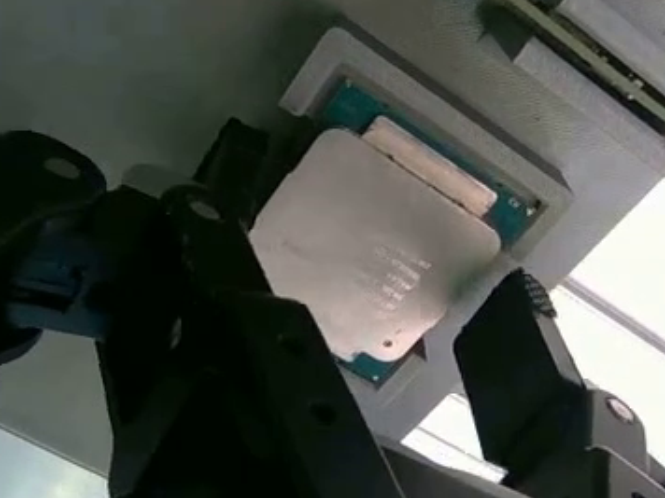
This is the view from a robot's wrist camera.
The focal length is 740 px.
### the depth at the spot at 454,415, in cm? Answer in JSON.
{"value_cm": 19.1}

### the depth at the spot at 415,152, in cm? Answer in JSON.
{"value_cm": 13.7}

### the depth at the spot at 492,157, in cm? Answer in JSON.
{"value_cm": 13.8}

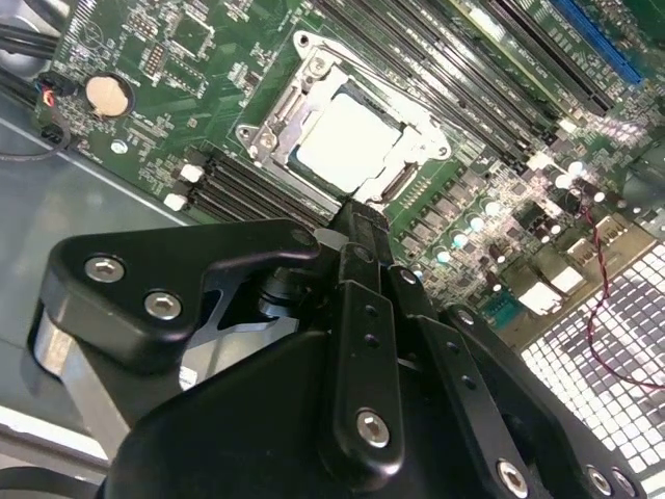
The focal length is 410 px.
### the depth at the spot at 603,66, in cm? Answer in JSON.
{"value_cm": 21.2}

### the depth at the spot at 175,305, in cm? Answer in JSON.
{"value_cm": 7.4}

### the depth at the spot at 499,325, in cm? Answer in JSON.
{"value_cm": 28.7}

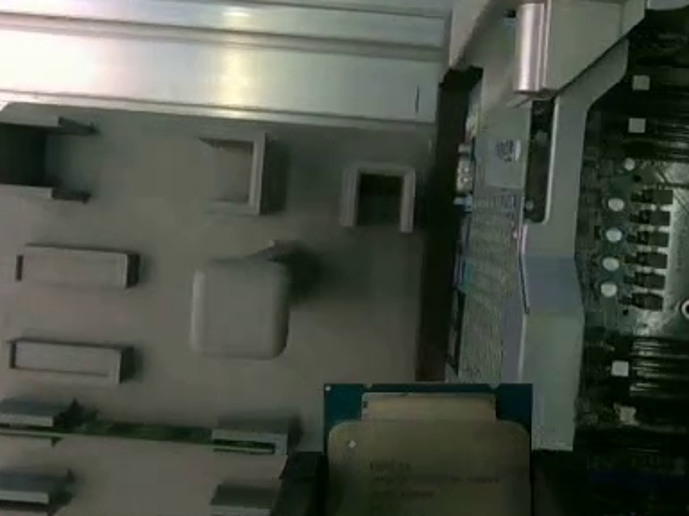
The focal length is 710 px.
### the depth at the spot at 122,88, in cm? Answer in JSON.
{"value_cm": 36.1}

### the depth at the spot at 204,56, in cm? Answer in JSON.
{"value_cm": 35.9}

### the depth at the spot at 29,457, in cm? Answer in JSON.
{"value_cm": 36.9}

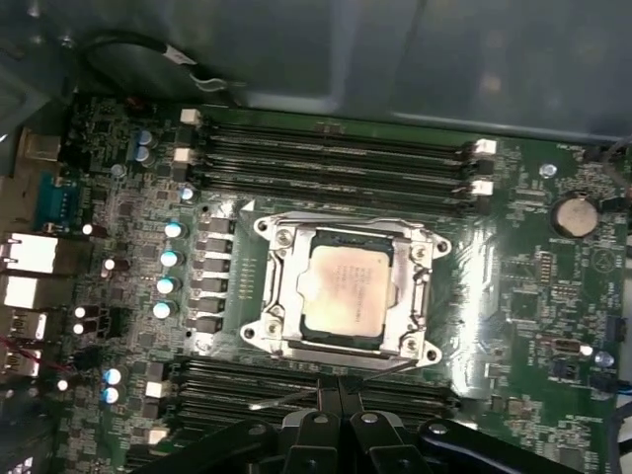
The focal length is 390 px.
### the depth at the spot at 201,23, in cm? Answer in JSON.
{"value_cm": 15.0}

### the depth at the spot at 124,129, in cm? Answer in JSON.
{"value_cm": 21.7}

### the depth at the spot at 617,280, in cm? Answer in JSON.
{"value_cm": 20.5}

